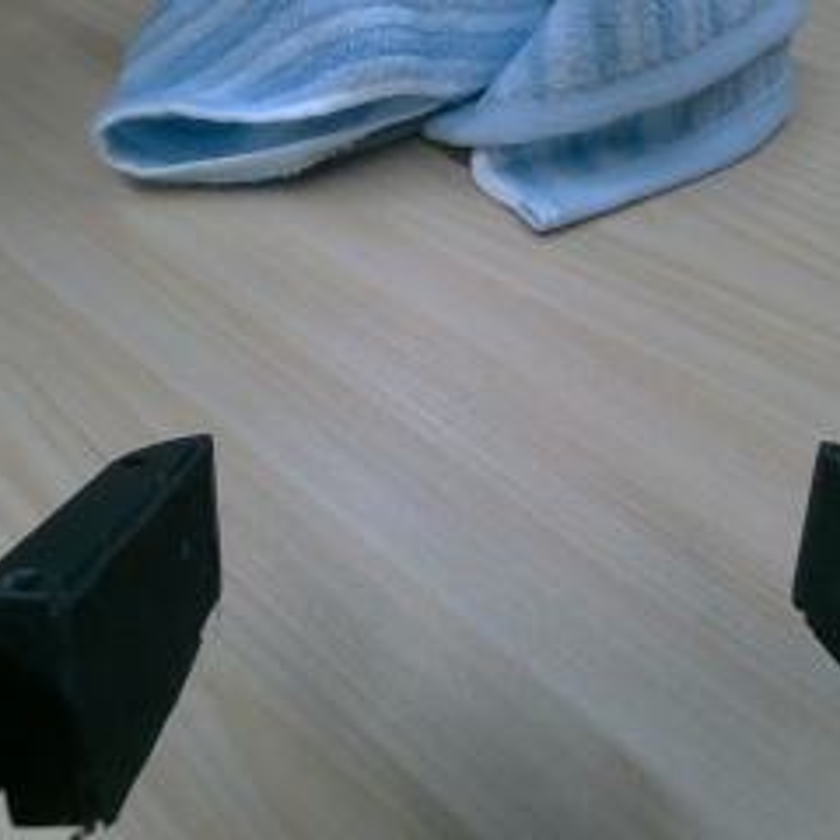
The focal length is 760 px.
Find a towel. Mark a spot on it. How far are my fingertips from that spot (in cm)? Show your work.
Where the fingertips would meet: pixel (492, 463), depth ≈ 11.2 cm
Towel: pixel (463, 68), depth ≈ 21.5 cm
Ahead = object depth − fingertip depth = 21.5 − 11.2 = 10.3 cm
Right of the fingertips ≈ 0.0 cm
Down from the fingertips ≈ -10.6 cm
Distance = √(ahead² + right² + down²) = √(10.3² + 0.0² + (-10.6)²) = 14.8 cm
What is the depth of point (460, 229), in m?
0.217
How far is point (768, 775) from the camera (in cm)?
12.7
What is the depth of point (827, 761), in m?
0.128
